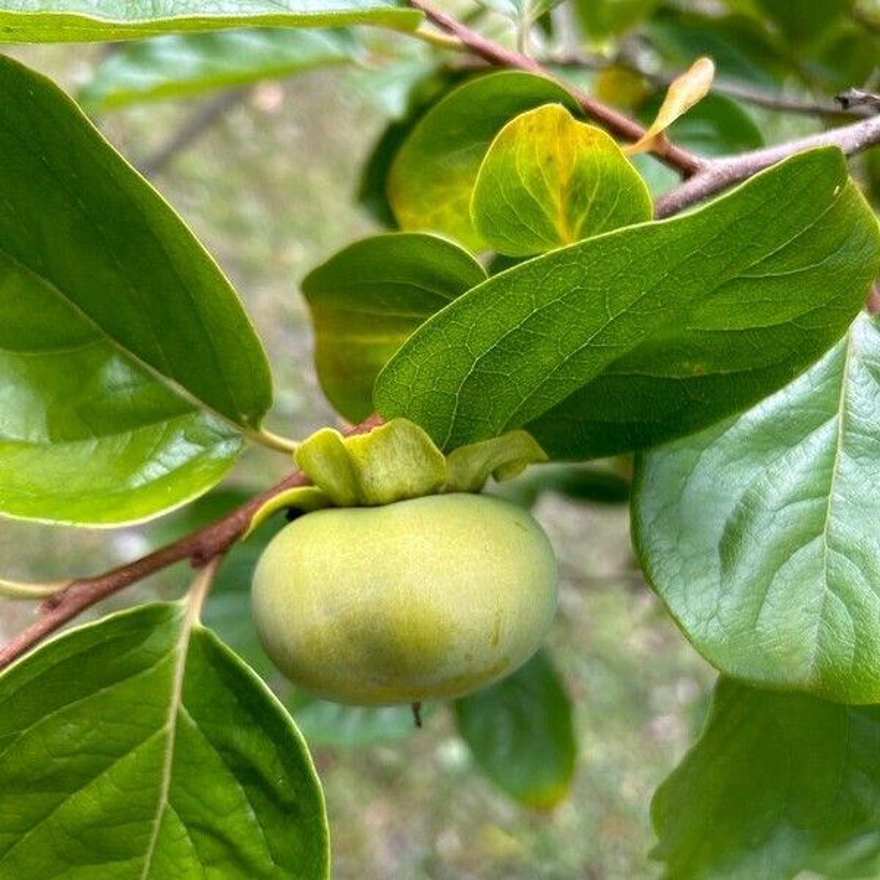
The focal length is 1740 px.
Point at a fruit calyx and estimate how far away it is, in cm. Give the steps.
Location: (395, 468)
Edges: (254, 515), (541, 451)
Size in the image = sqrt((541 - 254)^2 + (515 - 451)^2) = 294 px
Actual size ≈ 5.7 cm
Depth = focal length * actual size / size in the image = 1740 * 5.7 / 294 = 33.7 cm
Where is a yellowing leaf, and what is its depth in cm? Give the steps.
Location: (553, 185)
Edges: (473, 195), (638, 175)
Size in the image = sqrt((638 - 473)^2 + (195 - 175)^2) = 166 px
Actual size ≈ 3.3 cm
Depth = focal length * actual size / size in the image = 1740 * 3.3 / 166 = 34.6 cm
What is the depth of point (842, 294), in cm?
31.6
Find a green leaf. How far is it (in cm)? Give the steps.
Location: (209, 65)
Edges: (85, 85), (352, 41)
Size in the image = sqrt((352 - 85)^2 + (85 - 41)^2) = 271 px
Actual size ≈ 8.2 cm
Depth = focal length * actual size / size in the image = 1740 * 8.2 / 271 = 52.6 cm
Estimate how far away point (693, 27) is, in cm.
57.8
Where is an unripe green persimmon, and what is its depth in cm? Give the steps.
Location: (405, 597)
Edges: (255, 618), (555, 580)
Size in the image = sqrt((555 - 255)^2 + (618 - 580)^2) = 302 px
Actual size ≈ 5.7 cm
Depth = focal length * actual size / size in the image = 1740 * 5.7 / 302 = 32.8 cm
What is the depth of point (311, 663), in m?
0.331
